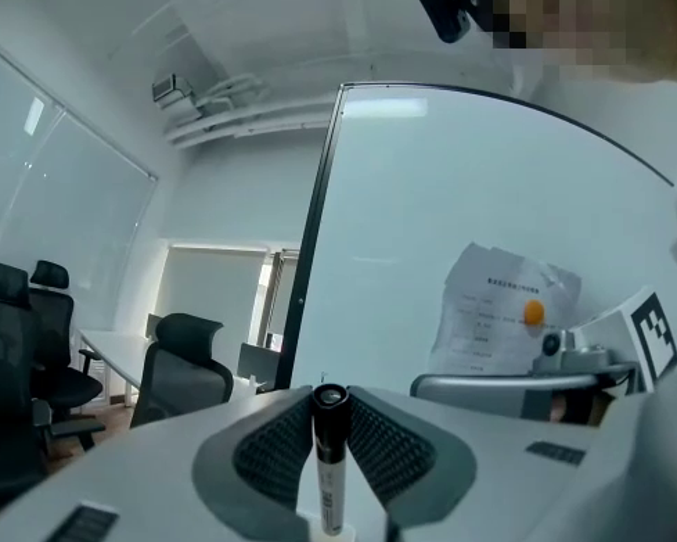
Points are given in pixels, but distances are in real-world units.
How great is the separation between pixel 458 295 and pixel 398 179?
173 millimetres

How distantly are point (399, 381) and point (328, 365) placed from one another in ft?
0.27

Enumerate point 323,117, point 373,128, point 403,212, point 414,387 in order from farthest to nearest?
point 323,117 → point 373,128 → point 403,212 → point 414,387

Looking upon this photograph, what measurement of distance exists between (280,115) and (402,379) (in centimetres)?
198.3

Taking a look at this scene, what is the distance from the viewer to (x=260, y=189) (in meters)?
1.64

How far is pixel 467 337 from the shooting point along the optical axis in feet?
0.68

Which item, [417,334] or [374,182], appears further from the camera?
[374,182]

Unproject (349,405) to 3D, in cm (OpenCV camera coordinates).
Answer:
(0.5, 5.9, 8.2)

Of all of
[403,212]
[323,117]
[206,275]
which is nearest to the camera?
[403,212]

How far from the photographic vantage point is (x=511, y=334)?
0.20m

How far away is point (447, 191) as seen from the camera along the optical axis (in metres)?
0.26

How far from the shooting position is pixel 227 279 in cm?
162.5

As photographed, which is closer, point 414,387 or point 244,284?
point 414,387

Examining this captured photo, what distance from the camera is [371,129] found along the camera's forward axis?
0.31 m

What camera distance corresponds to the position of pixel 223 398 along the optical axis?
0.60m

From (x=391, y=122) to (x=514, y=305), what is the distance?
1.072ft

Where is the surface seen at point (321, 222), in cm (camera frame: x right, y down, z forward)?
(-2.2, -6.5, 27.6)

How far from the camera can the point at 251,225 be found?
1560mm

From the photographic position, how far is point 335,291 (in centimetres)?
24.8

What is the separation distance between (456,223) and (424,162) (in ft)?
0.34

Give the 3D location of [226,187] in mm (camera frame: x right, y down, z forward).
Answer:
(-1014, -774, 1707)

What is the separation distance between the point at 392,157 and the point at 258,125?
1789 millimetres

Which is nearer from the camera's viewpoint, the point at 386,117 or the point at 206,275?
the point at 386,117
